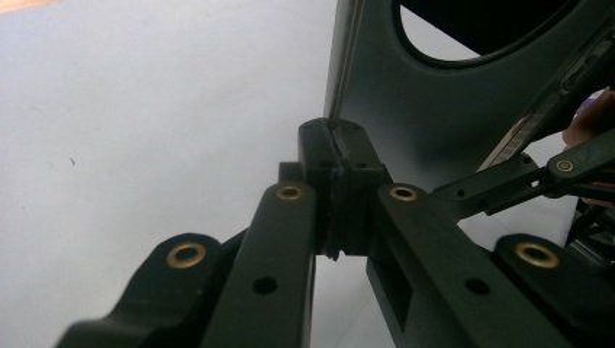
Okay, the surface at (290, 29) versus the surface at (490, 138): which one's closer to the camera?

the surface at (490, 138)

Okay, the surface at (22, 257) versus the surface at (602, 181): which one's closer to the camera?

the surface at (602, 181)

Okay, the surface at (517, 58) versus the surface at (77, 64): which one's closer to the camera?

the surface at (517, 58)

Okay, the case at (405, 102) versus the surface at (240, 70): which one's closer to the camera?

the case at (405, 102)

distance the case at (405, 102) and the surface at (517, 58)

~4.0 cm

